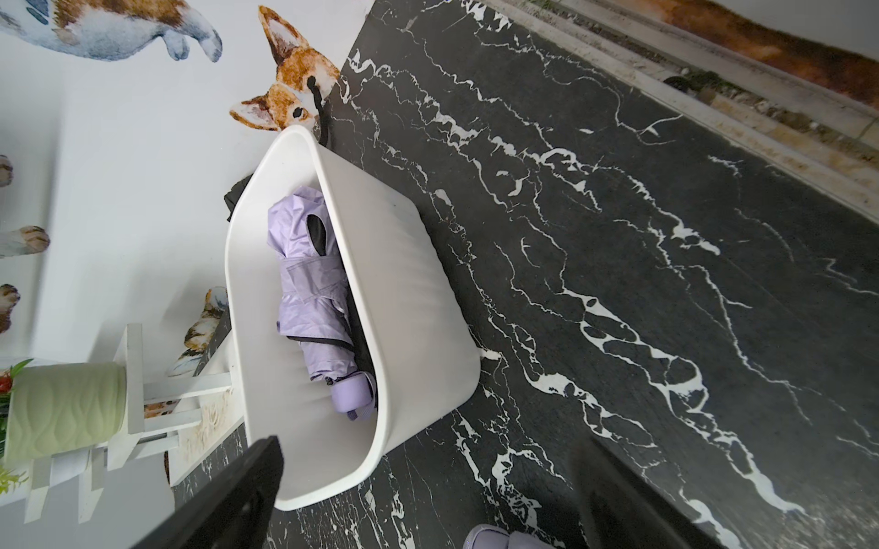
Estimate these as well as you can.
> How far across, left or right, is the white oblong plastic storage box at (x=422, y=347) from the jaws?
Left: 4 mm
> What's the range from the camera to the white oblong plastic storage box?
~202 mm
